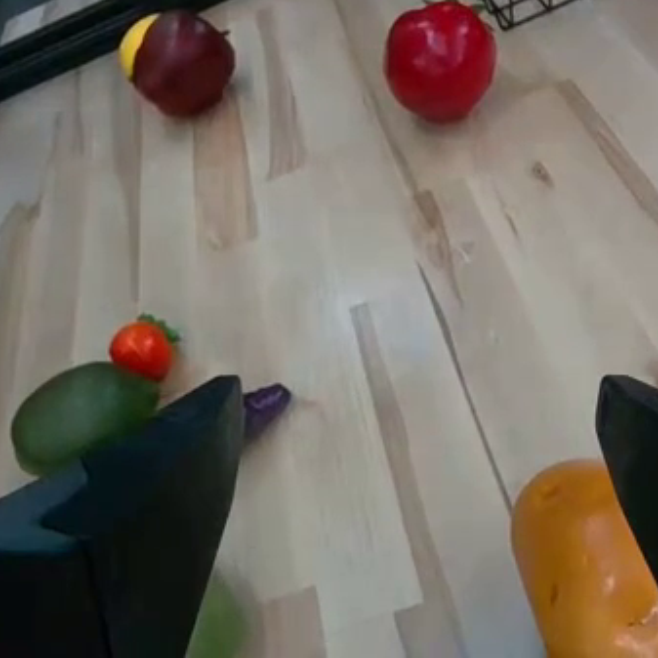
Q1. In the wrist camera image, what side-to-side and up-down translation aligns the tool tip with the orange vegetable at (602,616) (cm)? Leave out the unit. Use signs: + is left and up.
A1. [-5.5, -9.4]

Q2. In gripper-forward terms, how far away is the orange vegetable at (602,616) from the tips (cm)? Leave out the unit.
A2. 4.4

